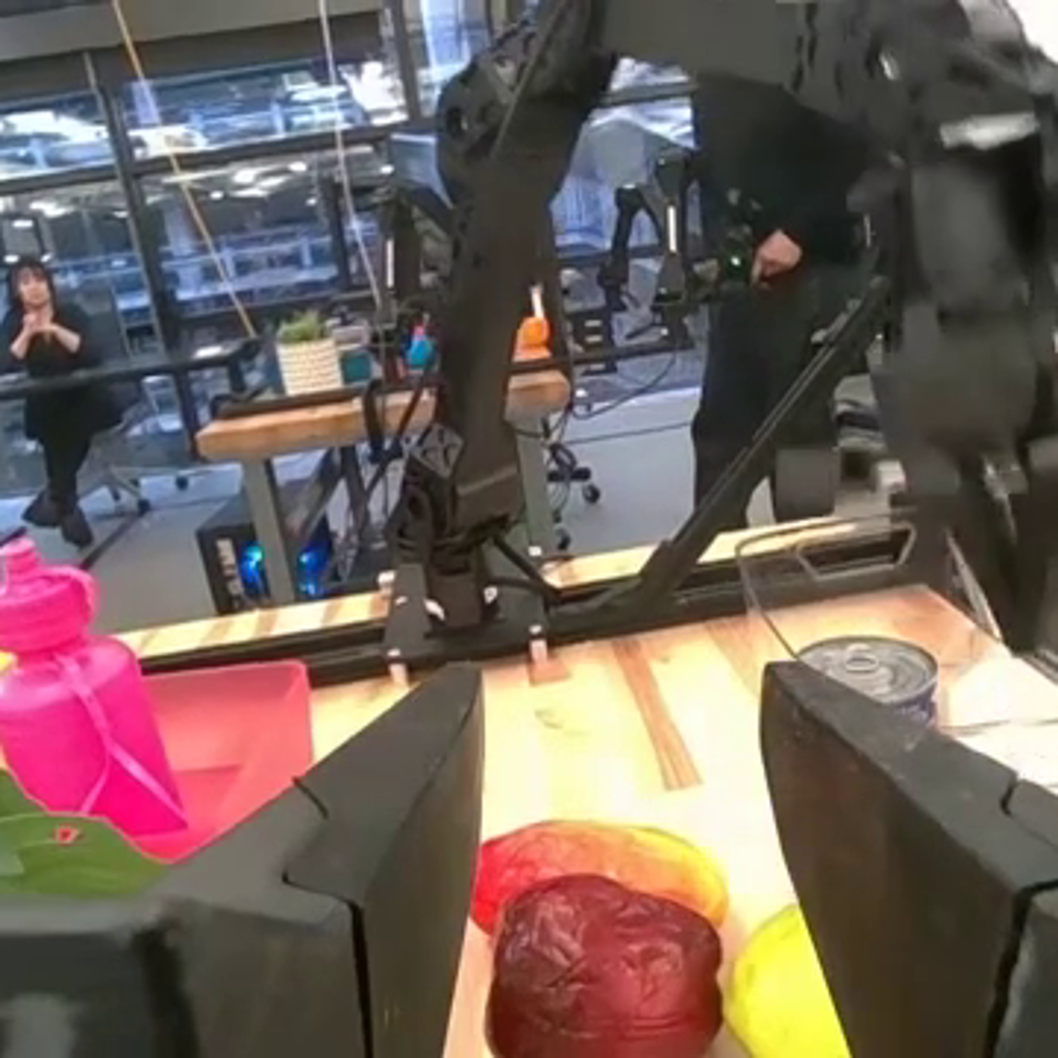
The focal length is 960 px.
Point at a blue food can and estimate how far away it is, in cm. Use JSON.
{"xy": [883, 665], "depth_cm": 56.1}
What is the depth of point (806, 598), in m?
0.748
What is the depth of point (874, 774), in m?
0.077
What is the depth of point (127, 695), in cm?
47.4
